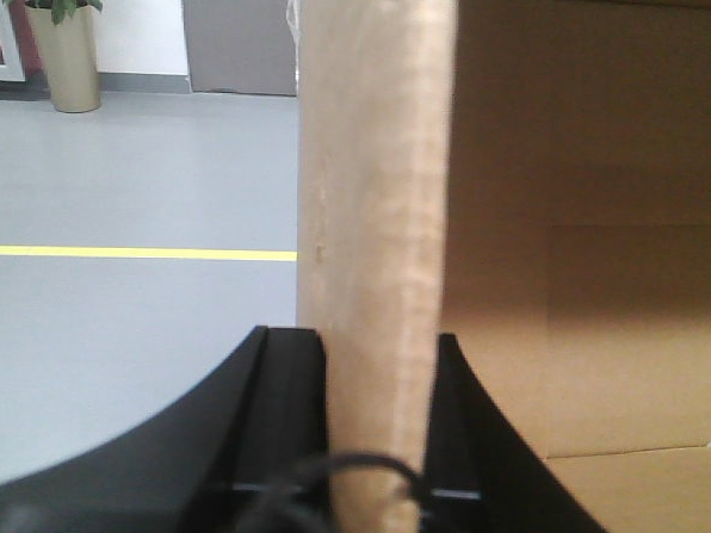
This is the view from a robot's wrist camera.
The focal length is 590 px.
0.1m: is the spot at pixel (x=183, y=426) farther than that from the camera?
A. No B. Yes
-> A
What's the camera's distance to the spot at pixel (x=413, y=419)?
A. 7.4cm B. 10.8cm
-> A
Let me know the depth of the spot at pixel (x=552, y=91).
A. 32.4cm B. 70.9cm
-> A
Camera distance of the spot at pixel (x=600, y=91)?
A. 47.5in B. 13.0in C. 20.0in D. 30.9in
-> B
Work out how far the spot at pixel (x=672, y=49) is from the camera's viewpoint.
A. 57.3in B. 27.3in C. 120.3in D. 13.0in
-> D
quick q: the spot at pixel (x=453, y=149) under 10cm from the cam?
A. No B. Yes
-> A
